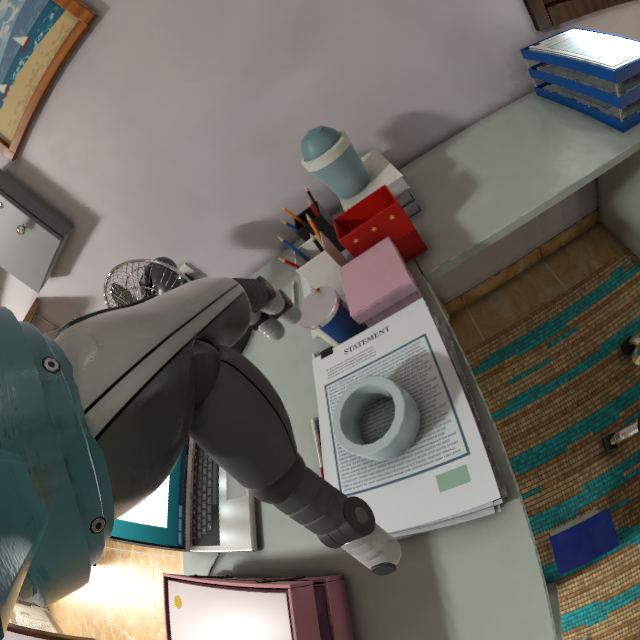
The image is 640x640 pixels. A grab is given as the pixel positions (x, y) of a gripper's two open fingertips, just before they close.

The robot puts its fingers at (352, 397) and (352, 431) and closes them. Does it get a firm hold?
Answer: No

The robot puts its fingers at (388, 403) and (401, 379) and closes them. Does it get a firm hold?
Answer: Yes

